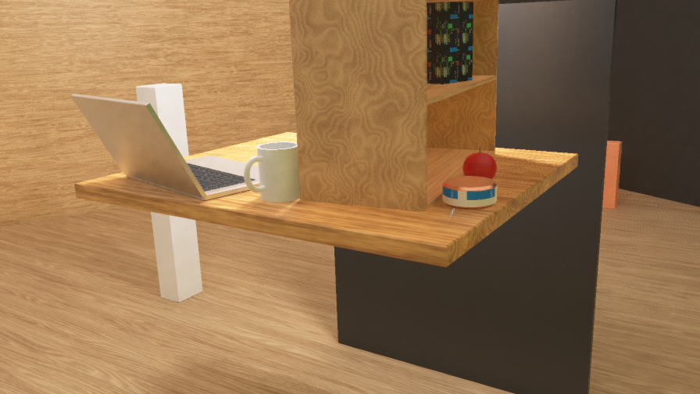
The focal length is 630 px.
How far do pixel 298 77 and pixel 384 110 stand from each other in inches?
6.14

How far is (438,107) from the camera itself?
54.92 inches

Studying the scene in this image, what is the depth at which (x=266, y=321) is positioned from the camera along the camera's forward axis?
233.2 cm

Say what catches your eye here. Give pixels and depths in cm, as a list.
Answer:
- mug (275,172): 103.6 cm
- can (469,192): 95.7 cm
- box (449,42): 115.7 cm
- laptop (158,152): 106.3 cm

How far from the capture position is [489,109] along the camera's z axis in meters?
1.348

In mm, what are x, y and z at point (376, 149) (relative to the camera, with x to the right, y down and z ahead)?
(41, -73, 973)

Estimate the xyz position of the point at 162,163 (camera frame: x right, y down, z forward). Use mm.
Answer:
(-323, -57, 1086)

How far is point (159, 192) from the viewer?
1.140 metres

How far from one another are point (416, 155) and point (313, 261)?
6.647ft

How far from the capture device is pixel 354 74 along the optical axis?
95.8 centimetres

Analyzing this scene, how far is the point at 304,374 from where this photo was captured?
1967 millimetres

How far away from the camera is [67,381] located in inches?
77.75

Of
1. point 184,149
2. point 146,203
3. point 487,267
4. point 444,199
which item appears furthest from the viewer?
point 184,149

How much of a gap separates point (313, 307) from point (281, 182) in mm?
1467

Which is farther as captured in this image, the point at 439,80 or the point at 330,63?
the point at 439,80

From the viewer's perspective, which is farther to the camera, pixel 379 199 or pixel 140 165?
pixel 140 165

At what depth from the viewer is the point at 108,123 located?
1.138m

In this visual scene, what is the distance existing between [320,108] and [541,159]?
546mm
